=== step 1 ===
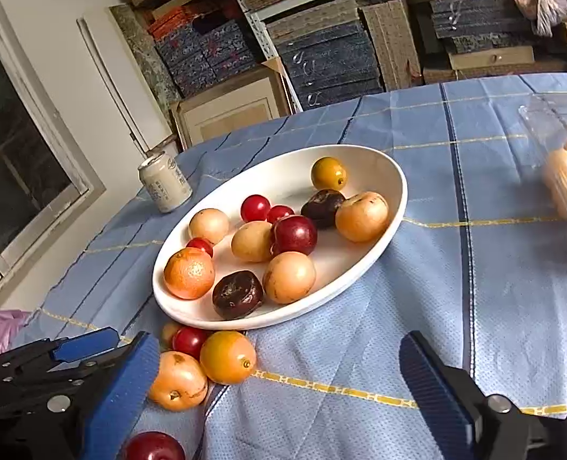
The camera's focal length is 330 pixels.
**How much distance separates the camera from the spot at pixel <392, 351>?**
About 0.191 meters.

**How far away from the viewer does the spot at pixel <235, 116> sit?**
Looks like 1.451 meters.

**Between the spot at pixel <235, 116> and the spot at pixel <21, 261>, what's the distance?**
1.136 meters

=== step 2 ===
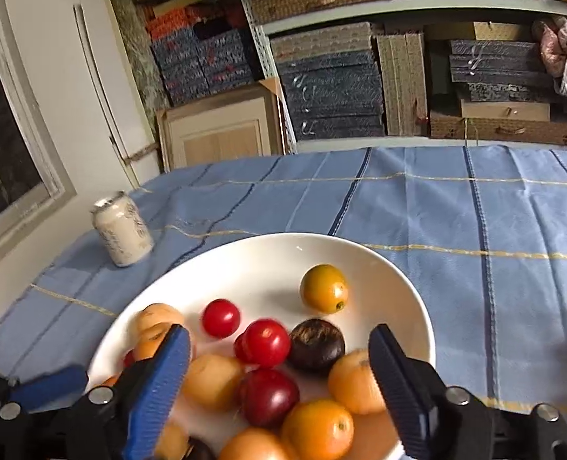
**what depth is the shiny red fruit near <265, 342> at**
0.191 meters from the camera.

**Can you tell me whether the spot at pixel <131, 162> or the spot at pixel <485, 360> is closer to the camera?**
The spot at pixel <485, 360> sits closer.

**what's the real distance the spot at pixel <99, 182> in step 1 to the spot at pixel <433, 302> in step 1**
I'd say 1.512 meters.

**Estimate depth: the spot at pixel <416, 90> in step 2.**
That's 1.071 meters.

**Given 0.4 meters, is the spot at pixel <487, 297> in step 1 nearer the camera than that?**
yes

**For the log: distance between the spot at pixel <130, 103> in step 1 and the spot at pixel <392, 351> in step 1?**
About 1.658 meters.

